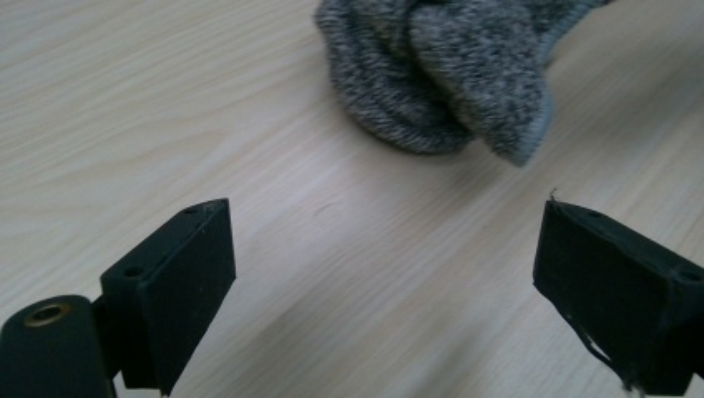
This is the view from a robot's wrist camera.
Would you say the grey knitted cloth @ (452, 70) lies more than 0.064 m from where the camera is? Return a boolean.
true
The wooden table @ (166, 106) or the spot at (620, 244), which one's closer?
the spot at (620, 244)
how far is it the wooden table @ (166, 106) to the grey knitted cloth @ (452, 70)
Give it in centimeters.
about 13.0 cm
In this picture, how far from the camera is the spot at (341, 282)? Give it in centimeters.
about 12.5 cm
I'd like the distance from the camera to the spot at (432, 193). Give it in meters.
about 0.146 m
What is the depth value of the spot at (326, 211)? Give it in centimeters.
about 14.0 cm
